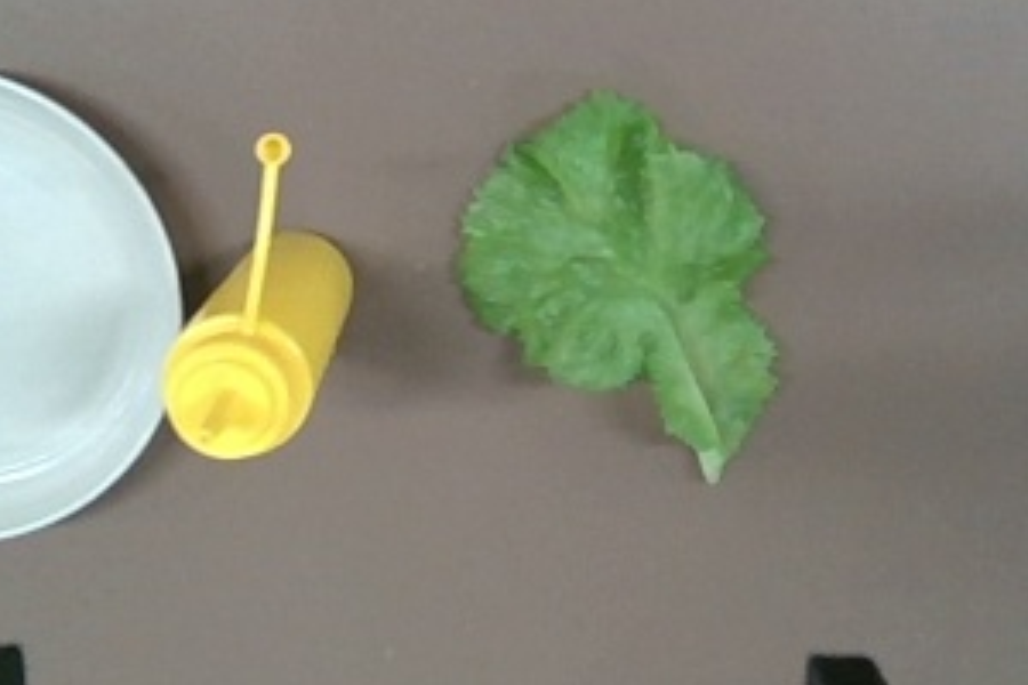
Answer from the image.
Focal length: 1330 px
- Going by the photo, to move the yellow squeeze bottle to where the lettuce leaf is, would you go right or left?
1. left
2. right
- 2.
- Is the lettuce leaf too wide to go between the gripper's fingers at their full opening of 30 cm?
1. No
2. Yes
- 1.
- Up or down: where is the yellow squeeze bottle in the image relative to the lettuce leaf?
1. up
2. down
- 2.
